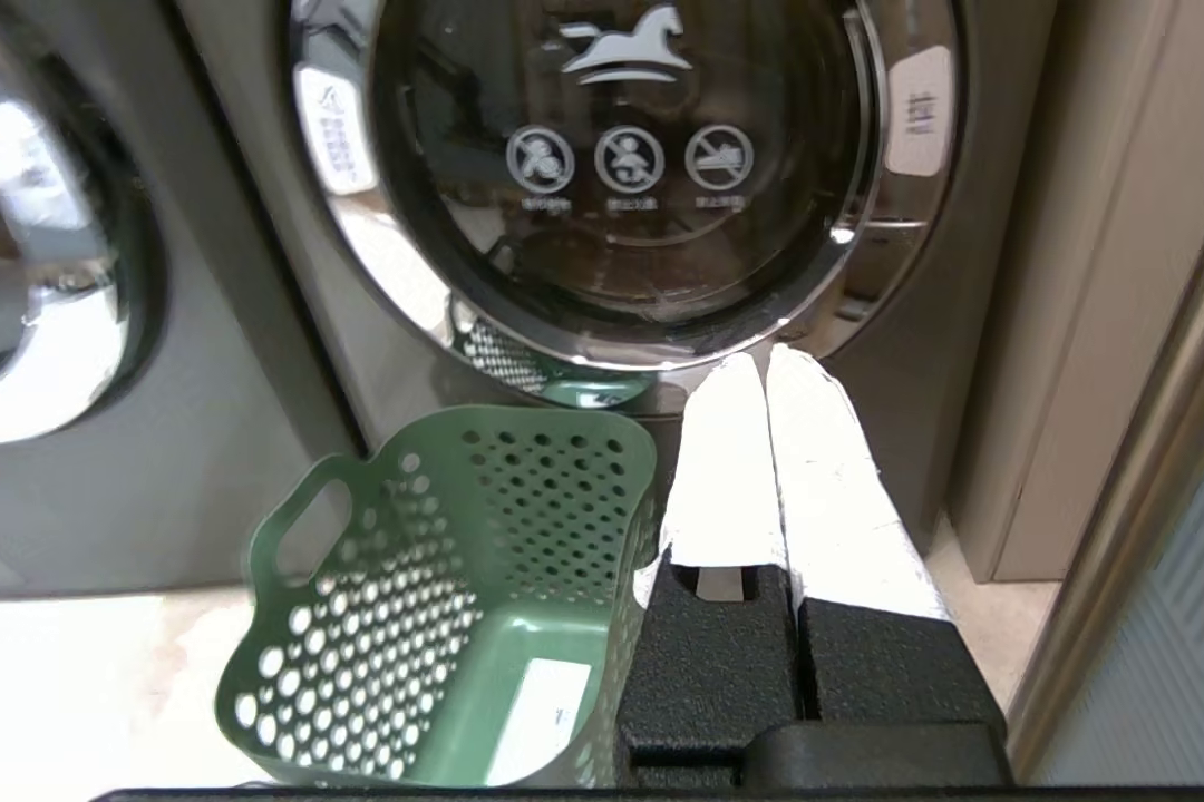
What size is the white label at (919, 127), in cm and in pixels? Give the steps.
Real span ≈ 9.2 cm
Endpoints: (918, 175), (923, 51)
Apparent span = √((923 − 918)² + (175 − 51)²) = 124 px
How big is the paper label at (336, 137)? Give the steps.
Real span ≈ 9.5 cm
Endpoints: (322, 71), (349, 194)
Apparent span = √((349 − 322)² + (194 − 71)²) = 126 px
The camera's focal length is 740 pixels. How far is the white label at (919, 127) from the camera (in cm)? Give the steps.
Distance from the camera = focal length × real span ÷ apparent span = 740 × 9.2 ÷ 124 = 54.9 cm
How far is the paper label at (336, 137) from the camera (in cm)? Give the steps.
Distance from the camera = focal length × real span ÷ apparent span = 740 × 9.5 ÷ 126 = 55.8 cm
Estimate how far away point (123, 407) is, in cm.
77.9
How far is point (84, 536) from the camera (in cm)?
88.6
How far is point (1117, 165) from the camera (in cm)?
58.5
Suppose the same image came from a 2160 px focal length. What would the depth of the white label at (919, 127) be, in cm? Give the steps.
Distance from the camera = focal length × real span ÷ apparent span = 2160 × 9.2 ÷ 124 = 160.3 cm
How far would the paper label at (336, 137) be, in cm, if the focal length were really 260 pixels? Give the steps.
Distance from the camera = focal length × real span ÷ apparent span = 260 × 9.5 ÷ 126 = 19.6 cm
